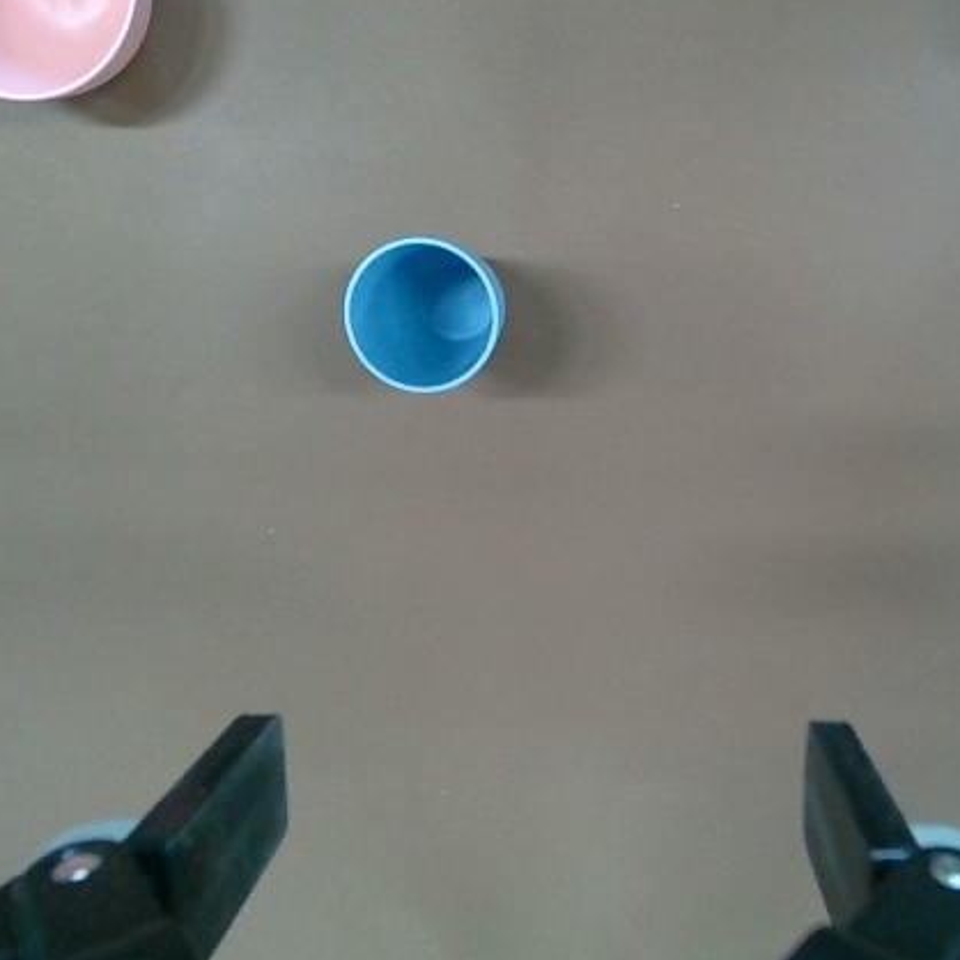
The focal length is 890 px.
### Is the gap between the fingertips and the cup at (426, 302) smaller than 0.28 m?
no

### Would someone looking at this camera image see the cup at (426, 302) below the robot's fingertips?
no

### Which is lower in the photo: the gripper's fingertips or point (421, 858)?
point (421, 858)

